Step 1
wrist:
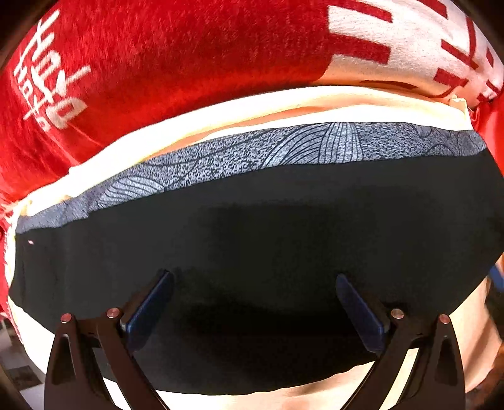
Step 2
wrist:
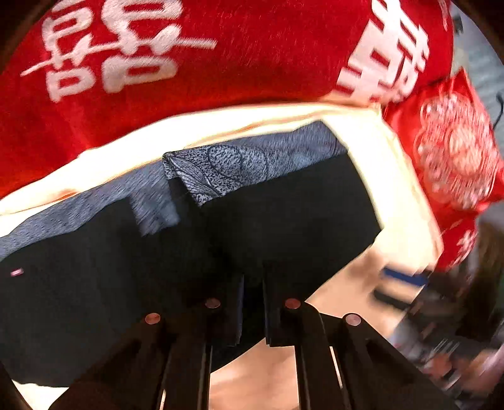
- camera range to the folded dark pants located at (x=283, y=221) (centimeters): 19.0
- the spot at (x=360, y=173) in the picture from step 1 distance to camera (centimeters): 13.4
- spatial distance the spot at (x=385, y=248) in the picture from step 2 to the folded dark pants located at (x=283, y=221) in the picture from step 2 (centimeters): 24.1
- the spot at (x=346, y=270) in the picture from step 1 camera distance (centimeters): 11.8
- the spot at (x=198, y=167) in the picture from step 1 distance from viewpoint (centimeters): 15.1
